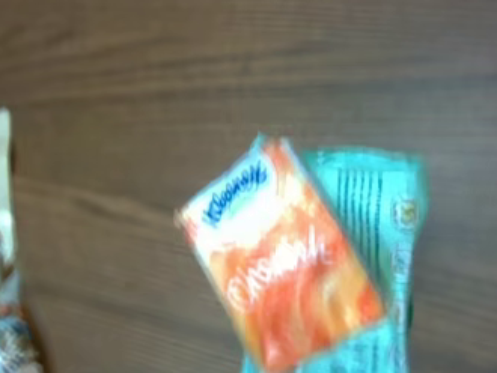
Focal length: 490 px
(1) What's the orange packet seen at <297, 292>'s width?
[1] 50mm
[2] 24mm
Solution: 1
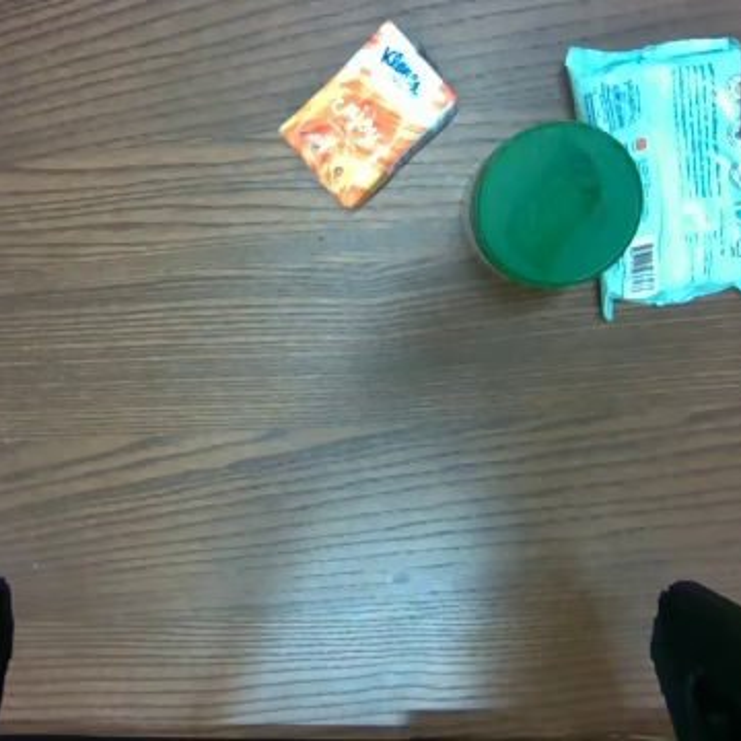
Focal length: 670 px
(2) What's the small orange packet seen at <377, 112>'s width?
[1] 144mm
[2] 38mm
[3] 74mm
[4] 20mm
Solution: 3
